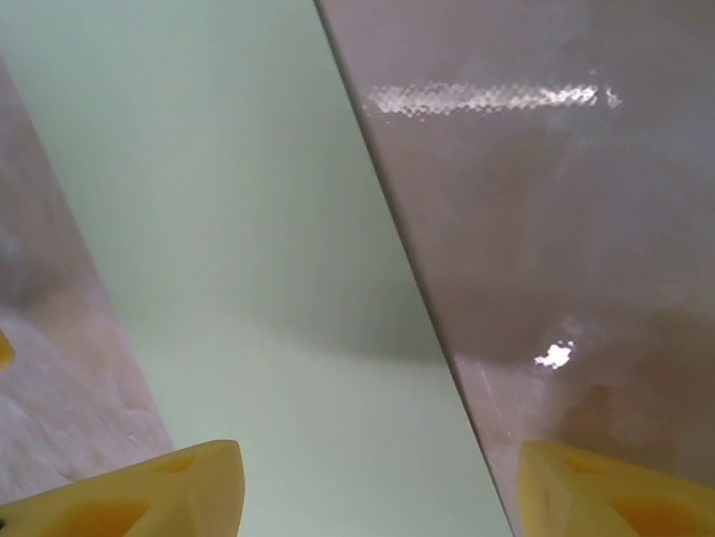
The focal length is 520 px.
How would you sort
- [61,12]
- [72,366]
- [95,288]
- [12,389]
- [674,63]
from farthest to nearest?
1. [12,389]
2. [72,366]
3. [95,288]
4. [61,12]
5. [674,63]

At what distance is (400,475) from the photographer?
0.12 m

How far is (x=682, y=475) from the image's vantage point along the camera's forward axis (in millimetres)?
84

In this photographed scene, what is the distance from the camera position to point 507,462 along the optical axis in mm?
102

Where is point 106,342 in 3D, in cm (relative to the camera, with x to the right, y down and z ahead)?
(-7.9, 2.3, 16.4)

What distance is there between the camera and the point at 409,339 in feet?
0.34

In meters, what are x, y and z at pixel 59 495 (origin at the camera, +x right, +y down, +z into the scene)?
(-0.041, 0.031, 0.072)

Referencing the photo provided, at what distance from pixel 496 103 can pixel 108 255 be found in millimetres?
118

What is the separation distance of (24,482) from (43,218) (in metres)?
0.15

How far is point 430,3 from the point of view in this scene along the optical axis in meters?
0.08

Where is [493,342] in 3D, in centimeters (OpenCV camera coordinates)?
(2.5, 1.4, 9.5)

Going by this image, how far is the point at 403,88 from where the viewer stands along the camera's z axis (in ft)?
0.29

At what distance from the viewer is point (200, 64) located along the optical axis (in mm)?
111

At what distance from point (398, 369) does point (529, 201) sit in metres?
0.04

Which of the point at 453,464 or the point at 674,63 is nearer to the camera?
the point at 674,63

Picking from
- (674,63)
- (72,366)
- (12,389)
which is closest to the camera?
(674,63)

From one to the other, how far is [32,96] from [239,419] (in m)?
0.11

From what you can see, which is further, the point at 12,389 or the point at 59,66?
the point at 12,389

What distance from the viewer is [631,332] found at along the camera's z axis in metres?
0.08

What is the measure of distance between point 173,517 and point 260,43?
84mm

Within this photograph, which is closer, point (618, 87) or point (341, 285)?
point (618, 87)

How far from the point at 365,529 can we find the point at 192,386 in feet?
0.20

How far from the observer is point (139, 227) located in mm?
138
